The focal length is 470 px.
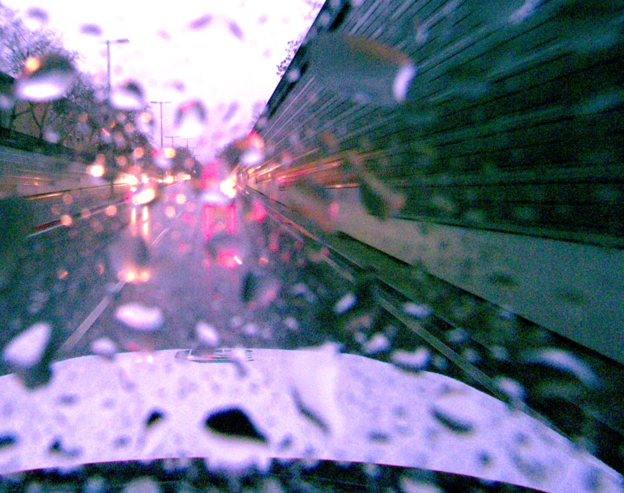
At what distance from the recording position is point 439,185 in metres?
6.37

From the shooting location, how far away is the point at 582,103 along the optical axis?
13.3ft

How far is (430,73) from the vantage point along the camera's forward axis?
6.37m

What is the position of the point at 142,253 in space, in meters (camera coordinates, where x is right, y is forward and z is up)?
(-3.35, 8.95, -0.17)

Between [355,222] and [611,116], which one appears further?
[355,222]

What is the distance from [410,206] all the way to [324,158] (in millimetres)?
5257

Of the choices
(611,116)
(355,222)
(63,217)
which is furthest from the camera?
(63,217)

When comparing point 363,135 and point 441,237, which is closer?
point 441,237

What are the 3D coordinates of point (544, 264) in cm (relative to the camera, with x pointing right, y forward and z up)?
(189, 463, -11)

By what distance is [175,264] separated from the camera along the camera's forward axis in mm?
7940

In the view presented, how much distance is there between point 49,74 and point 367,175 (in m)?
48.6

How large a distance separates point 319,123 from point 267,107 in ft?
46.7

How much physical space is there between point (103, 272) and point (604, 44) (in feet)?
21.5

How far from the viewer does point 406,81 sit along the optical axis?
7.10 m

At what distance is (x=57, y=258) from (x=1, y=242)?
2.56 meters

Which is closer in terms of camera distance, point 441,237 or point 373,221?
point 441,237

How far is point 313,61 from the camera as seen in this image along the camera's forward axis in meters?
12.8

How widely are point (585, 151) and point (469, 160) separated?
5.33ft

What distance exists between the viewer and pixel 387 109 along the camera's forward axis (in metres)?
7.90

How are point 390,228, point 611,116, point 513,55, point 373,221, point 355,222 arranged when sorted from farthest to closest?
point 355,222
point 373,221
point 390,228
point 513,55
point 611,116

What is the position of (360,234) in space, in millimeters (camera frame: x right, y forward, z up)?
(836, 9755, 267)

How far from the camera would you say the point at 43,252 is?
8629 mm

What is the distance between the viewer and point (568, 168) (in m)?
4.28
